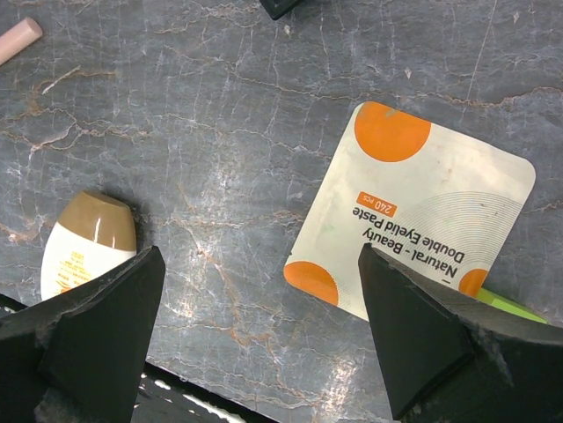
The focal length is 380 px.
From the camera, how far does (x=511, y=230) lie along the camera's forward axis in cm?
20.3

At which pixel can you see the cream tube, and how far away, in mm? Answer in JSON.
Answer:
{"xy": [87, 247], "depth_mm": 222}

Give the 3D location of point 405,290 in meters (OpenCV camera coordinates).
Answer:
(0.033, 0.021, 0.102)

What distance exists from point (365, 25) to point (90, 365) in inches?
8.21

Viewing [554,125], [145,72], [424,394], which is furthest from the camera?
[145,72]

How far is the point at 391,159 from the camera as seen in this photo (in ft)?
0.692

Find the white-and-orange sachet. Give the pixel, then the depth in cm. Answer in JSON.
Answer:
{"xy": [421, 211], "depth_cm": 20.8}

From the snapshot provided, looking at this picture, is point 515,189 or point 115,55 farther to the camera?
point 115,55

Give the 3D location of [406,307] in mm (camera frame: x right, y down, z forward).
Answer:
(33, 25, 102)

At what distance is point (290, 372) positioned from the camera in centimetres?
22.8

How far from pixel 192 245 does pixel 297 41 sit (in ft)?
0.448

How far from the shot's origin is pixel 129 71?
23.9 cm

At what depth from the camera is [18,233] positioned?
0.853ft

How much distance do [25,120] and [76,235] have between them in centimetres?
10.0

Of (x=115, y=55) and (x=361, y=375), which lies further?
(x=115, y=55)

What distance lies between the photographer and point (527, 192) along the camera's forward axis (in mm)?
200

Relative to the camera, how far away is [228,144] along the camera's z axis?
229 millimetres

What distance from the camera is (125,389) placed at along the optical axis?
105 mm

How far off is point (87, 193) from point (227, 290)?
105 mm
